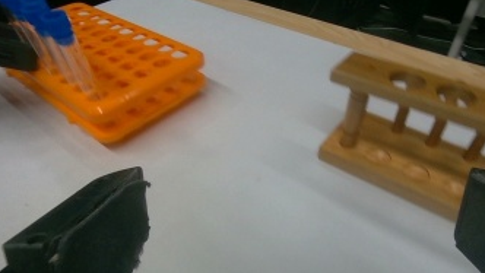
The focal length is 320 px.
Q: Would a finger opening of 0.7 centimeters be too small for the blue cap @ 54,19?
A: yes
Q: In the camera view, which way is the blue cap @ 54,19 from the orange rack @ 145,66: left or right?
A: left
